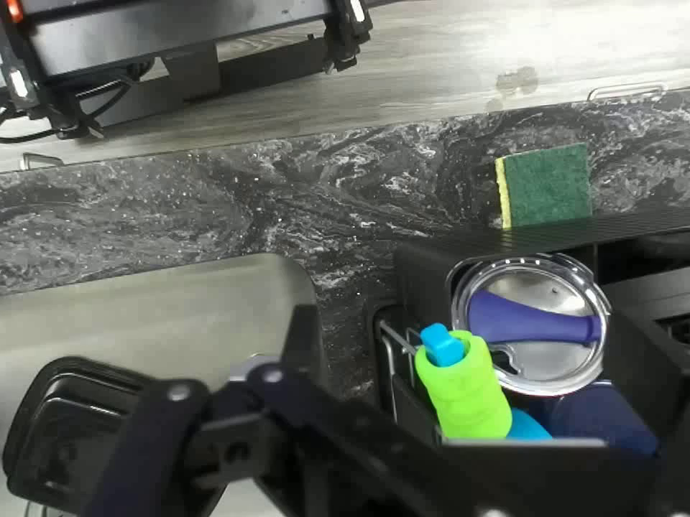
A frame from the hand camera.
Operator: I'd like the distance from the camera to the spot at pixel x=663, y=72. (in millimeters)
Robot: 673
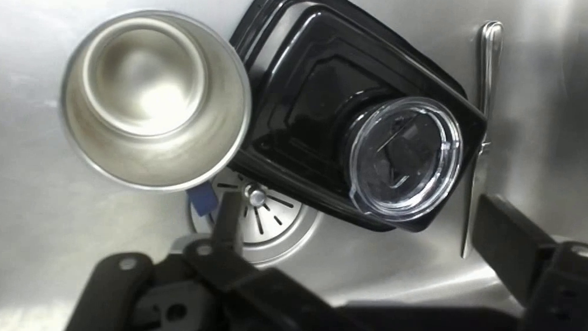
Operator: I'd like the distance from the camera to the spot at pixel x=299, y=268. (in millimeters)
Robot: 383
